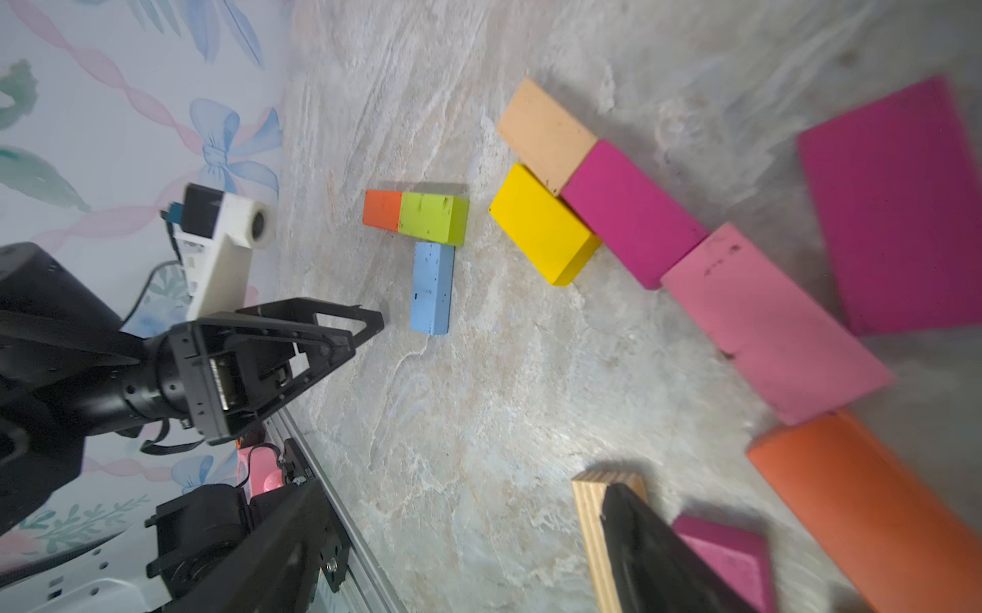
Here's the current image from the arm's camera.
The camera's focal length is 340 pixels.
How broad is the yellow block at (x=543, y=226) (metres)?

0.031

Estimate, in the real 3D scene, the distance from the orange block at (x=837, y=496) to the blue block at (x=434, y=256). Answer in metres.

0.209

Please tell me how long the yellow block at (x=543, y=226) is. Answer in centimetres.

6.3

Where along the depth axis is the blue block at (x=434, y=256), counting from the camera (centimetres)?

23.8

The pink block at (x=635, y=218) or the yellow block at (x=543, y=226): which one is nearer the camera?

pink block

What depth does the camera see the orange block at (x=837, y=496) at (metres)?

0.102

